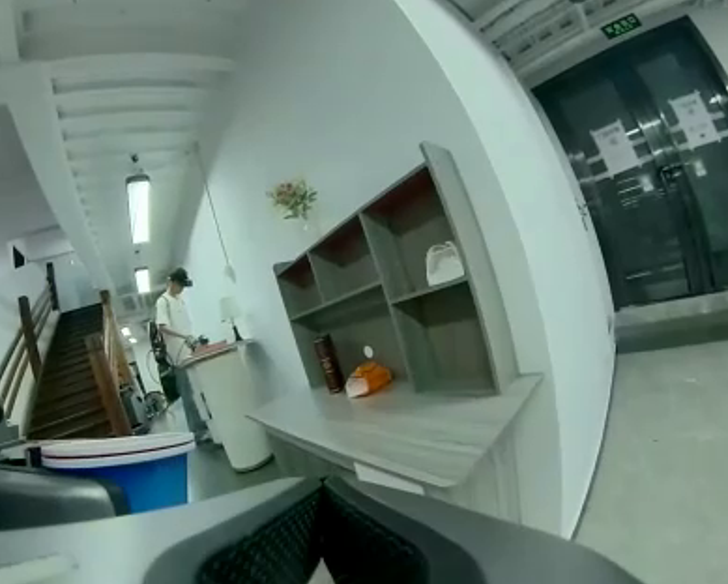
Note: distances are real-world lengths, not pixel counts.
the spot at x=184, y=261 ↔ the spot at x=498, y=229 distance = 3.75 metres
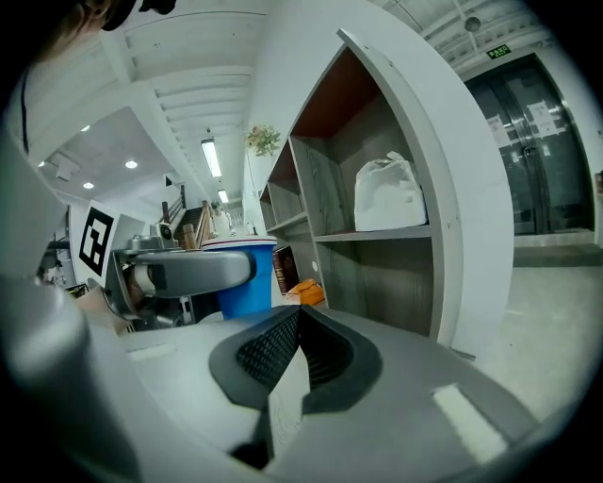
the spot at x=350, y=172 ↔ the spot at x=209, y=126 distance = 2.63 metres
